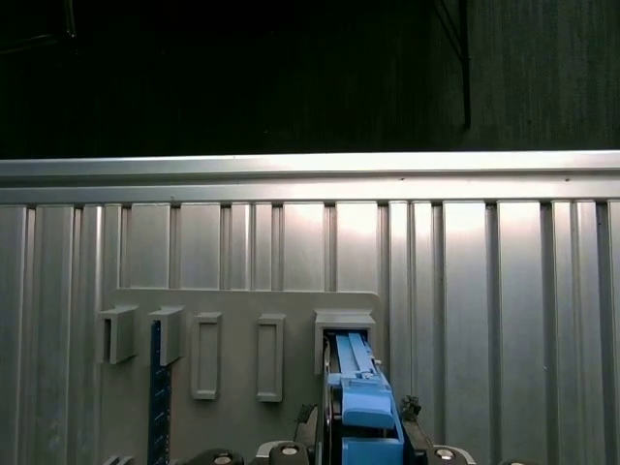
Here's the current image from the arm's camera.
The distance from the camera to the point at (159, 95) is 108 centimetres.
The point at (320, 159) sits 28 centimetres from the camera.
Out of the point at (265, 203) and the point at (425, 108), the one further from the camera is the point at (425, 108).
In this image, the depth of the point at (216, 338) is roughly 27 centimetres.
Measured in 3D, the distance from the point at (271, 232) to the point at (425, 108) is 89 centimetres.
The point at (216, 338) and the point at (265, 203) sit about 10 centimetres from each other.
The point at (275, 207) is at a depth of 29 centimetres.
